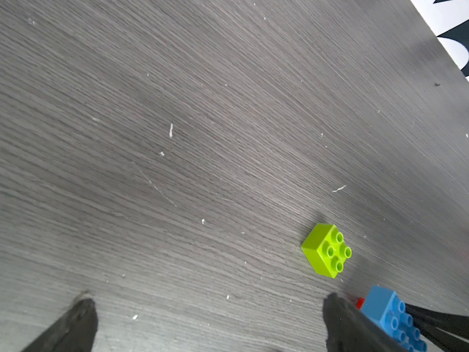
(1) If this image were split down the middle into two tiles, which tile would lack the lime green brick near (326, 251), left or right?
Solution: left
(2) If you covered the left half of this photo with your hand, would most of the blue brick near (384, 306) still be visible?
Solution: yes
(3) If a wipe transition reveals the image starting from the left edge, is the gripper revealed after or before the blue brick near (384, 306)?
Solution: before
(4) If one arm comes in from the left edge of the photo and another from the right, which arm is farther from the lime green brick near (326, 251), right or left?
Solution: left
